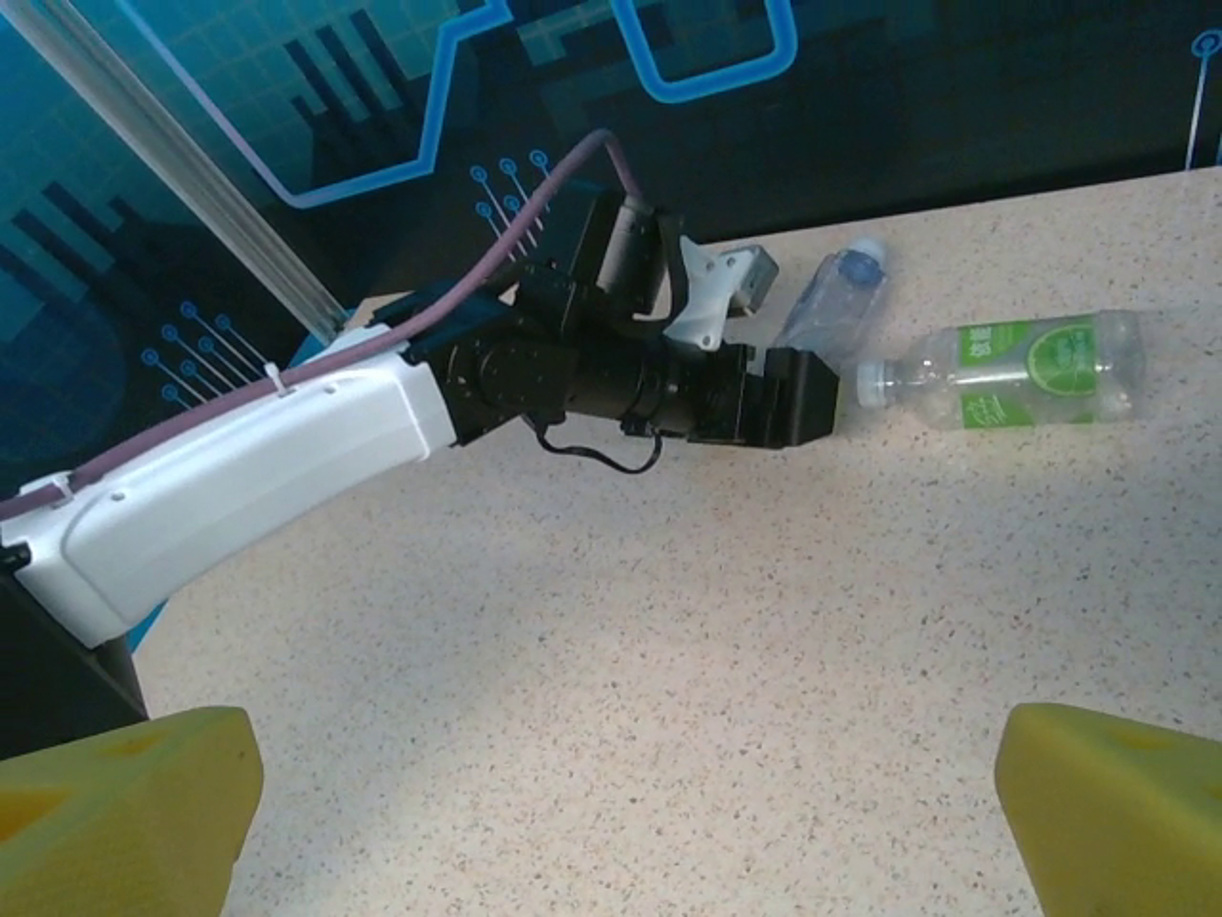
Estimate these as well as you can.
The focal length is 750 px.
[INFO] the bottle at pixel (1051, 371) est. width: 6.4 cm
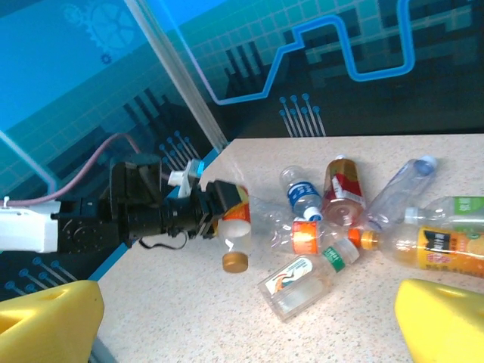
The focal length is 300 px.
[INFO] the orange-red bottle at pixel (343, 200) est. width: 6.3 cm
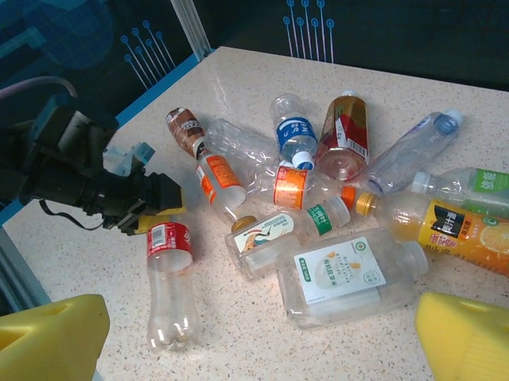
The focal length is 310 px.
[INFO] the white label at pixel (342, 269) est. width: 5.7 cm
